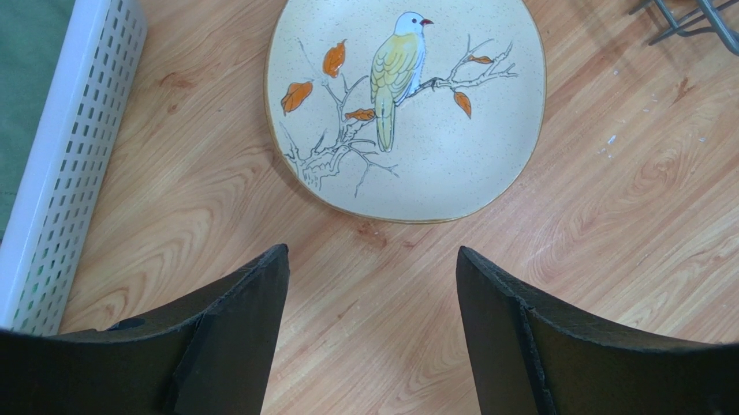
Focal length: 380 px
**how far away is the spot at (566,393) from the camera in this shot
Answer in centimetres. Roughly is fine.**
Around 6cm

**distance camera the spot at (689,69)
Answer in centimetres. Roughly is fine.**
Around 30cm

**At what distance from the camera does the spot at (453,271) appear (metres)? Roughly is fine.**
Around 0.29m

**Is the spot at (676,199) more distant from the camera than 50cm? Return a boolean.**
False

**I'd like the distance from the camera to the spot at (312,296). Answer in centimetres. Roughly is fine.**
Around 29cm

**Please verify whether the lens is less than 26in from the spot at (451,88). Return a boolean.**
True

